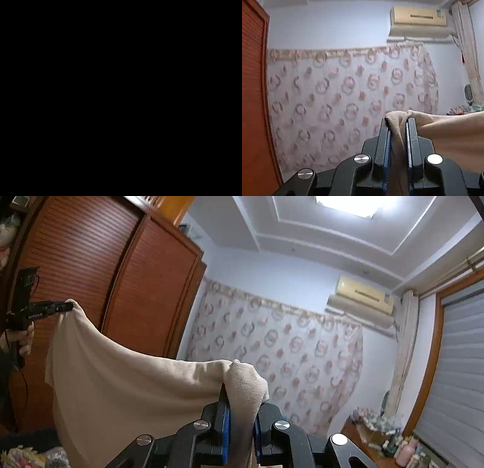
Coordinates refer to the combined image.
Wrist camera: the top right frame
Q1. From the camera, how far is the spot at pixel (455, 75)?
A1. Close to 236 centimetres.

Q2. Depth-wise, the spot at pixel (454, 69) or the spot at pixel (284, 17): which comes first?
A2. Closer: the spot at pixel (284, 17)

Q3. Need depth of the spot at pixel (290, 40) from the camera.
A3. The spot at pixel (290, 40) sits about 204 centimetres away.

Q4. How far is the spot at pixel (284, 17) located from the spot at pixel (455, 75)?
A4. approx 244 centimetres

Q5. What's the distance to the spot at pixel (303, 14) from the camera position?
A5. I'd say 206 centimetres.

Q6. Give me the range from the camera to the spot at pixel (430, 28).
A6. Maybe 217 centimetres.

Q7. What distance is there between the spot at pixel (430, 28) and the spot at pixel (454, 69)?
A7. Best guess: 69 centimetres.

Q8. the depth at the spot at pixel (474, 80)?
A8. Somewhere near 205 centimetres.

